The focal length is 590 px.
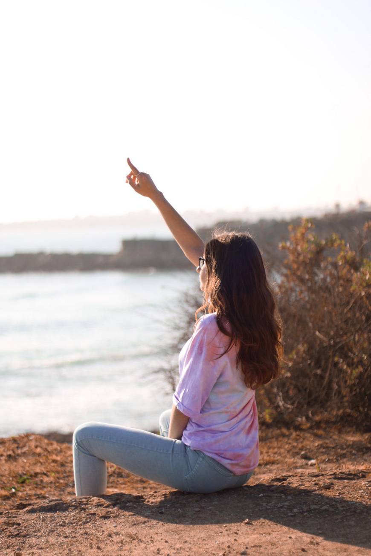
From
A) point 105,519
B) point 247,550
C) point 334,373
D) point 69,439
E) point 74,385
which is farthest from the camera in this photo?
point 74,385

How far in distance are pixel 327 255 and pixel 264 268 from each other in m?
3.54

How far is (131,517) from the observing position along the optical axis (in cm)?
289

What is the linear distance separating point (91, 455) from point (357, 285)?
3.00 m

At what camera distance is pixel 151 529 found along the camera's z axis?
273 centimetres

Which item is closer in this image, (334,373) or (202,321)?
(202,321)

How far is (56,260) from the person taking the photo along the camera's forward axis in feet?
211

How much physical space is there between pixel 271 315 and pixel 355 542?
1.03 m

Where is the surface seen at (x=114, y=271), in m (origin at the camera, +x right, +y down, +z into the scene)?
(-7.27, -0.65, 60.28)

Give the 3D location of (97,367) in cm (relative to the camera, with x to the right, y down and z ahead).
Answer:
(-250, 253, 1678)

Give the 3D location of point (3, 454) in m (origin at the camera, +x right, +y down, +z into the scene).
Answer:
(-1.68, 1.63, 5.46)

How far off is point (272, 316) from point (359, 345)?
106 inches

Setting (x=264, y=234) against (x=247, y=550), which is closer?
(x=247, y=550)

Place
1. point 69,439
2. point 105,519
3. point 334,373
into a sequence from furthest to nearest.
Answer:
1. point 69,439
2. point 334,373
3. point 105,519

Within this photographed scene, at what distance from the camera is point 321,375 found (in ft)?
19.1

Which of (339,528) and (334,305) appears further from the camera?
(334,305)

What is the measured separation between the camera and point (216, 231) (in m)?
3.19

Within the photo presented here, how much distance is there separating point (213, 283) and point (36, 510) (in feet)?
5.03

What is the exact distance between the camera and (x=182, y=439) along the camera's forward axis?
290cm

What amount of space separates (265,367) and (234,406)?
24 centimetres

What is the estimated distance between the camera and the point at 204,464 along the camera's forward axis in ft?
9.42

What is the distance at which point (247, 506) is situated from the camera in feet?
9.59

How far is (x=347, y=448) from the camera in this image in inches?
193
